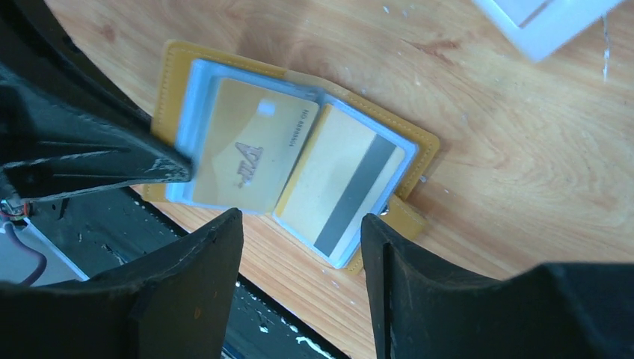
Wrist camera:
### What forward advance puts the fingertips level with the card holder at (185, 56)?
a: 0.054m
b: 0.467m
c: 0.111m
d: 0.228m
a

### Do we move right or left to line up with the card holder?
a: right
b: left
b

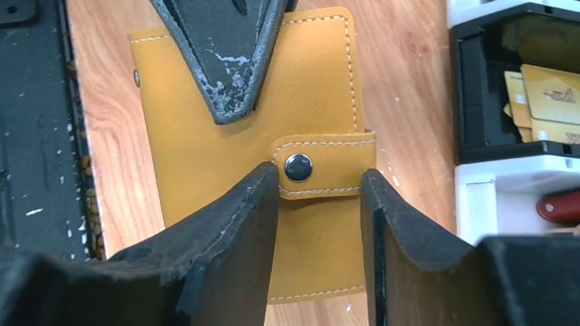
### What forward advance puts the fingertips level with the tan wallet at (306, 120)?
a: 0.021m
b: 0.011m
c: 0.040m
b

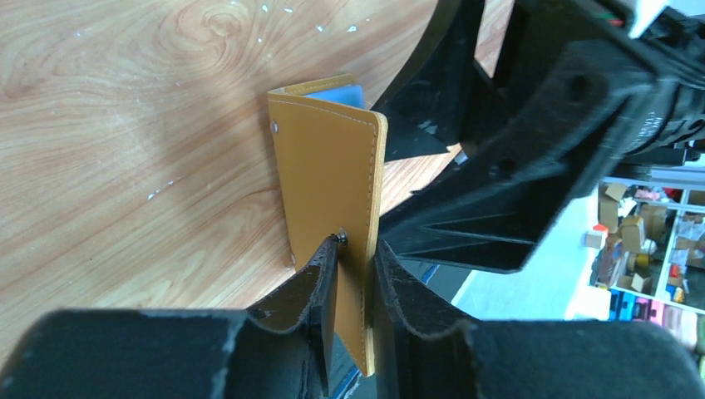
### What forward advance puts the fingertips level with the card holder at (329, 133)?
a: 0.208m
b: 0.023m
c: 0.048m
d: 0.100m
b

